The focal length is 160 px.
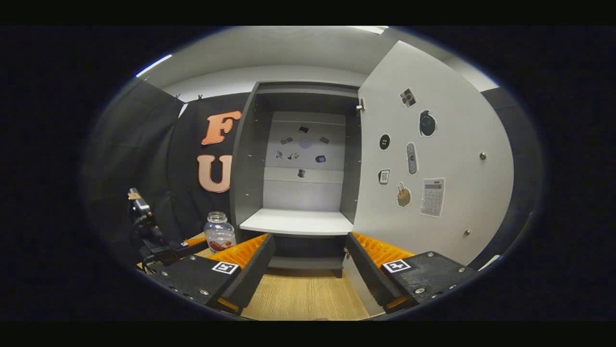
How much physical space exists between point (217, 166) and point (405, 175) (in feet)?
3.784

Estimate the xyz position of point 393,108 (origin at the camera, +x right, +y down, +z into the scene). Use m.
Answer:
(0.175, -0.162, 0.254)

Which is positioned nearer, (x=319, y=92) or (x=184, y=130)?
(x=319, y=92)

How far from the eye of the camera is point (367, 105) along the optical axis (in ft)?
1.303

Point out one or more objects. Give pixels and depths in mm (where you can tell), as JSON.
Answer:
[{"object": "white shelf", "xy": [299, 221], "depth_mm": 575}, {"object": "bottle", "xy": [220, 233]}, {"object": "cabinet", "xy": [302, 159], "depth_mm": 773}, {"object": "door", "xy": [433, 159], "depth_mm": 155}]

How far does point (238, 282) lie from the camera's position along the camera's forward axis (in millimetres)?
62

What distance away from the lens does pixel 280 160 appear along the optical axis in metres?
0.759

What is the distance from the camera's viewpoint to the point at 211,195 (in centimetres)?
102.4

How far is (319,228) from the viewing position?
0.515 m

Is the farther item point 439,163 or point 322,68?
point 322,68

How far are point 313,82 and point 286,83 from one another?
10.4 cm

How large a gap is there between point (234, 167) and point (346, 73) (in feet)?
6.948

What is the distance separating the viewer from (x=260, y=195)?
0.719 m

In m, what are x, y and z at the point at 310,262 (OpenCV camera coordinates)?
(0.008, 0.433, 0.595)

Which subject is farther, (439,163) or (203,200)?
(203,200)

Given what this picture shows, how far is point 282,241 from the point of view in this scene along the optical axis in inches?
30.83

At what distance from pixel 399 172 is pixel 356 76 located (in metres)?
2.142

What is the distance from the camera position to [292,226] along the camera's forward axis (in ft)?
1.701
